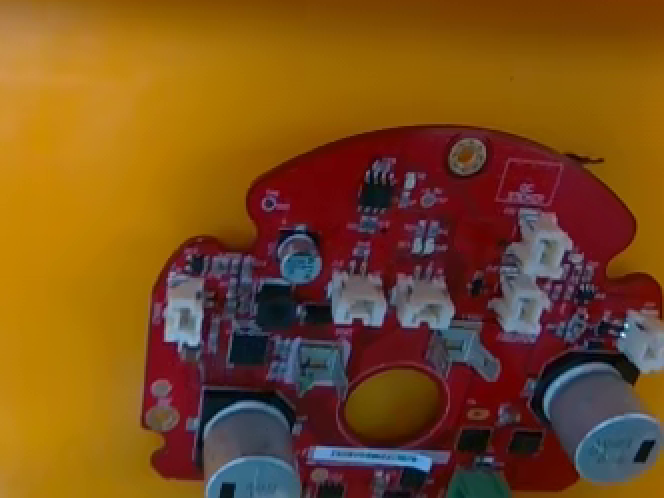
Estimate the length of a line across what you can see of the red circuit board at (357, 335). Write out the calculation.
Physical span ≈ 8.3 cm
Endpoints: (149, 335), (617, 335)
Span in pixels = 617 − 149 = 468 px
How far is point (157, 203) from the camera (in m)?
0.13
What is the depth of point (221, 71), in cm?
12.7
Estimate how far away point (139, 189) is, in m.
0.13
